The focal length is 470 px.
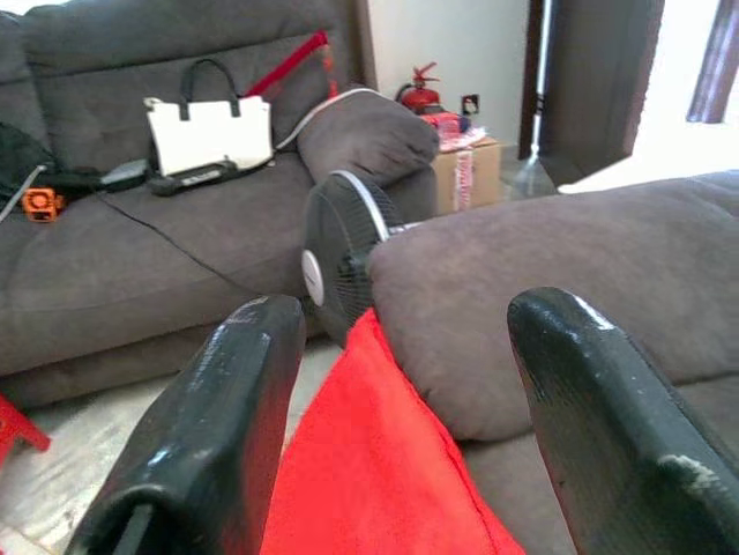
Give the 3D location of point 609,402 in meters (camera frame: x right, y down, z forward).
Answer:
(0.033, 0.018, 0.064)

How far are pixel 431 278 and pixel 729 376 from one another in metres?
0.325

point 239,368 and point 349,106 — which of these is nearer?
point 239,368

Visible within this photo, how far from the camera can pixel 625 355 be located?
7.0 centimetres

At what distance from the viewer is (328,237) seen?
30.79 inches

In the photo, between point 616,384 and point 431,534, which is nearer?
point 616,384

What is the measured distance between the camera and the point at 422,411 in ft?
1.459

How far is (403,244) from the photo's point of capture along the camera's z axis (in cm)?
55.3

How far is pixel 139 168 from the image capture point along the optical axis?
3.750ft

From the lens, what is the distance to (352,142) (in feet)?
3.174

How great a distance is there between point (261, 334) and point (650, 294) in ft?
1.686

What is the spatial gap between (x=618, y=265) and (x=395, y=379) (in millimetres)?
267

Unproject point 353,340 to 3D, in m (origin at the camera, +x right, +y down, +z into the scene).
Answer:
(-0.016, 0.079, 0.531)

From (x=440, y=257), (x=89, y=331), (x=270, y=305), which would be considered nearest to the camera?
(x=270, y=305)

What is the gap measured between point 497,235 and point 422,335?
150mm

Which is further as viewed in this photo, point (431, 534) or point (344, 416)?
point (344, 416)

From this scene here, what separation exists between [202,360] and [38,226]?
127.1 centimetres

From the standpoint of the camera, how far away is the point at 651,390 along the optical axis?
0.064 m

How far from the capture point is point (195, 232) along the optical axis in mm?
965

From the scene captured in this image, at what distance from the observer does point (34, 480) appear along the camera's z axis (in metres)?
0.989

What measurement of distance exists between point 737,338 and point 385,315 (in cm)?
36.9

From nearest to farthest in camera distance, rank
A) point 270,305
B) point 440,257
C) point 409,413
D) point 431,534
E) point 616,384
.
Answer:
point 616,384 < point 270,305 < point 431,534 < point 409,413 < point 440,257

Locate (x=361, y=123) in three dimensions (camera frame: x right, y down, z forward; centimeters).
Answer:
(-1.4, -31.8, 100.6)
